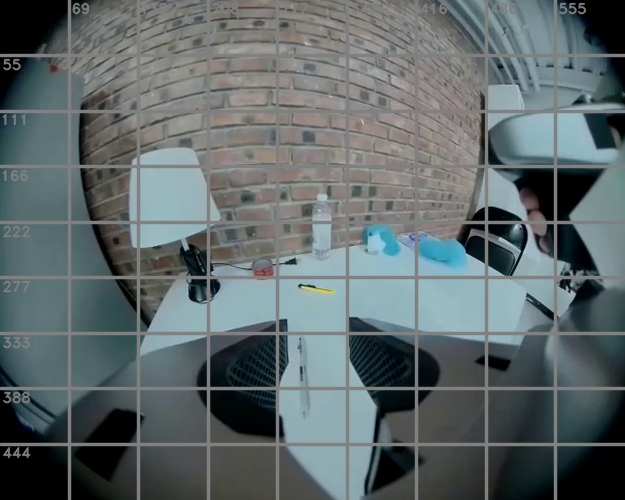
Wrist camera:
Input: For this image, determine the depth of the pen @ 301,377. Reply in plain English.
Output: Measured from the camera, the pen @ 301,377 is 21.2cm away.
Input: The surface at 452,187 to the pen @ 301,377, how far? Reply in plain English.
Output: In the real scene, the surface at 452,187 and the pen @ 301,377 are separated by 116.6cm, point to point.
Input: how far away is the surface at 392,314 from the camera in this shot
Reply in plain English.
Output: From where the picture was taken, the surface at 392,314 is about 31.4cm away.
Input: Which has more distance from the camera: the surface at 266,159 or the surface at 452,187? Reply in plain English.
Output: When the surface at 452,187 and the surface at 266,159 are compared by camera distance, the farther is the surface at 452,187.
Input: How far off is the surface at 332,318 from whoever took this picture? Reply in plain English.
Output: The surface at 332,318 is at a depth of 31.9cm.
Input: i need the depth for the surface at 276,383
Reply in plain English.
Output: The camera sees the surface at 276,383 at a depth of 8.2cm.
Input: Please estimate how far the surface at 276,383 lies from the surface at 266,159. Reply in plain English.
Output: As the crow flies, the surface at 276,383 to the surface at 266,159 is 47.9cm.
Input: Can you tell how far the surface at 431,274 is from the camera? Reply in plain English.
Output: The estimated depth of the surface at 431,274 from the camera is 43.0cm.
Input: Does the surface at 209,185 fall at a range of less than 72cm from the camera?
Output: yep
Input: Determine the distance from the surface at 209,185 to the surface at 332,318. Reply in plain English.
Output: Measured point to point, the surface at 209,185 and the surface at 332,318 are 48.1cm apart.
